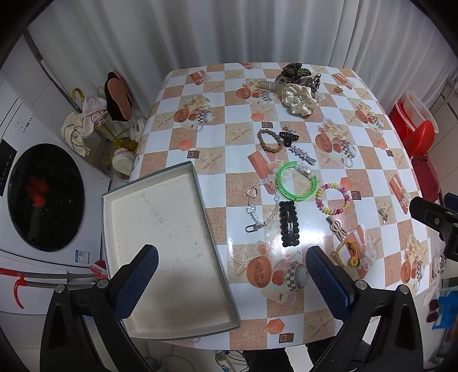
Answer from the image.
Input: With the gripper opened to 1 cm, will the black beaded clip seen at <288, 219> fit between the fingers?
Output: No.
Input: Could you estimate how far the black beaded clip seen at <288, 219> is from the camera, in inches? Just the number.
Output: 11.6
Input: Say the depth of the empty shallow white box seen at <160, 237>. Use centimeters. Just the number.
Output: 29.5
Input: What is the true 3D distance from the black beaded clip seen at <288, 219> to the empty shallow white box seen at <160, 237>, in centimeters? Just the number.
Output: 23.0
